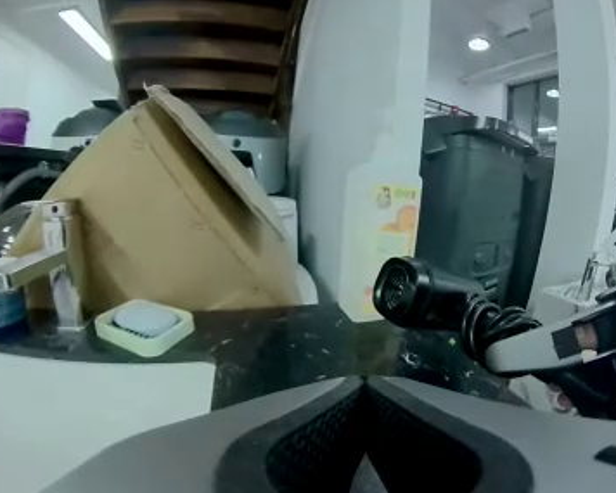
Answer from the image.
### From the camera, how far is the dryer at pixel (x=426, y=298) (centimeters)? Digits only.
21.4

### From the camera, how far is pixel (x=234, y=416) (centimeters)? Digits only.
7.9

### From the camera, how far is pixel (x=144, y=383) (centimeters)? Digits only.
24.0

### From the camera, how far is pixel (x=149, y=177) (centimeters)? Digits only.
31.3

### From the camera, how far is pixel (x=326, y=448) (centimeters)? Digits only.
7.8

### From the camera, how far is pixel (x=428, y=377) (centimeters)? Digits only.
24.1

